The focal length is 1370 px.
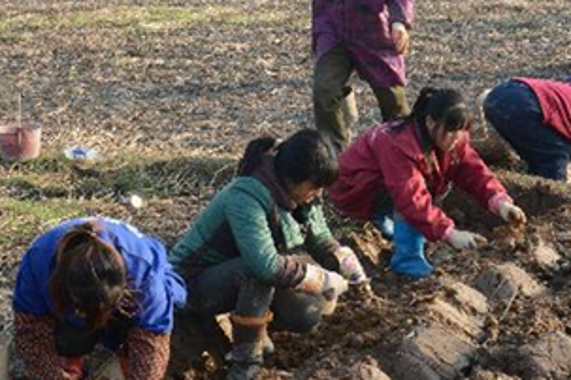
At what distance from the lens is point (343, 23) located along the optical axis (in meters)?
7.23

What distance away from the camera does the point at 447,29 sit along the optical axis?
13.9 metres

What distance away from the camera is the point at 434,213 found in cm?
589

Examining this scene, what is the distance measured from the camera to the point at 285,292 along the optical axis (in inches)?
207

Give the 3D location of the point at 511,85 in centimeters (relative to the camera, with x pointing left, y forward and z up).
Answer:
(-118, 709, 55)

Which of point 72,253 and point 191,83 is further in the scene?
point 191,83

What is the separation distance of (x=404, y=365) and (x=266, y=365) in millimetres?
614

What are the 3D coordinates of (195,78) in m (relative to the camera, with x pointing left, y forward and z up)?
(0.73, 11.03, 0.90)

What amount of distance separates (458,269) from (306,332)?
859 mm

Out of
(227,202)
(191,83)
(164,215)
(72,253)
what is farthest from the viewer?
(191,83)

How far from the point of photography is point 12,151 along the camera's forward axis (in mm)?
7795

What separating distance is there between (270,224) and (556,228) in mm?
1853

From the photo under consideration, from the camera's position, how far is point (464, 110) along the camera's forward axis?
5734 millimetres

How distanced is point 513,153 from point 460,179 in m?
1.53

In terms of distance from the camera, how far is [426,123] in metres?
5.83

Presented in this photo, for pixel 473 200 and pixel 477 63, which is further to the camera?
pixel 477 63

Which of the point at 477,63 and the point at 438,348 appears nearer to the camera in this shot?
the point at 438,348

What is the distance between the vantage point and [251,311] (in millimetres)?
5093

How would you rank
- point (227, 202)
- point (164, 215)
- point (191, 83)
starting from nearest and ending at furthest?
point (227, 202) < point (164, 215) < point (191, 83)

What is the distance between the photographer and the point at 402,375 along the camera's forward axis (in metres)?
4.93

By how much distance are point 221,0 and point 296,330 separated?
11.9m

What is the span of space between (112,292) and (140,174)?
327cm

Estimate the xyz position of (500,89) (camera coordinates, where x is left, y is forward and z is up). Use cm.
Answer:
(-113, 716, 53)
